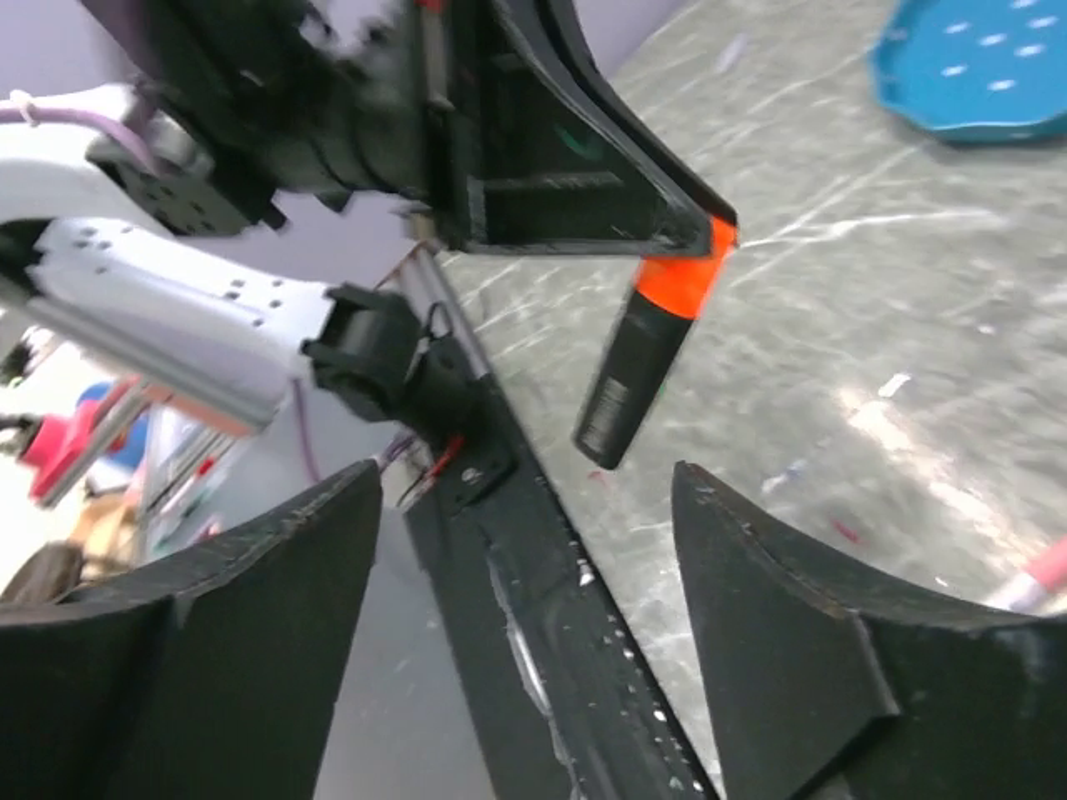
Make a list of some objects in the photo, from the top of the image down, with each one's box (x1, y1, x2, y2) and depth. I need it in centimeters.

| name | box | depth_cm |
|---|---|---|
| blue polka dot plate | [870, 0, 1067, 143] | 41.9 |
| pink marker | [984, 537, 1067, 613] | 27.8 |

